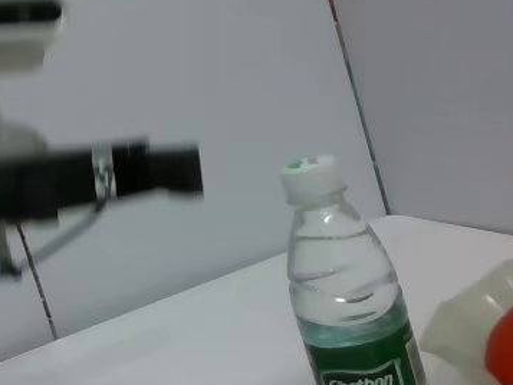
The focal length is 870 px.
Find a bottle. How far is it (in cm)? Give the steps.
Location: (358, 365)
Edges: (301, 334), (406, 304)
Size in pixels = √((406 - 301)² + (334 - 304)²) = 109 px
True size ≈ 5.8 cm
Depth = focal length × true size / size in pixels = 870 × 5.8 / 109 = 46.3 cm
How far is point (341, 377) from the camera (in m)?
0.47
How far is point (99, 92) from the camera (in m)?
0.90
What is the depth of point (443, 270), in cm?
76.5
